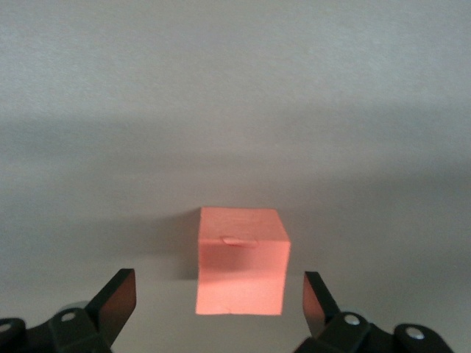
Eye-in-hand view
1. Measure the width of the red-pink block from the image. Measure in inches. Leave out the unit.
2.3
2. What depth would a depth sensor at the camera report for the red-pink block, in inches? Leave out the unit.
7.3
